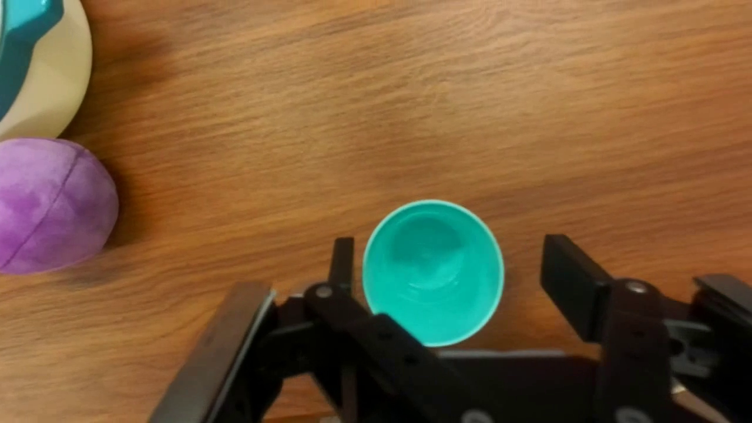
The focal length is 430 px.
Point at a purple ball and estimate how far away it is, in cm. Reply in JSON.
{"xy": [59, 194], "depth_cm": 19.3}
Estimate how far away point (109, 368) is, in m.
0.242
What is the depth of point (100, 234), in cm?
21.8
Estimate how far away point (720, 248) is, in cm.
20.7
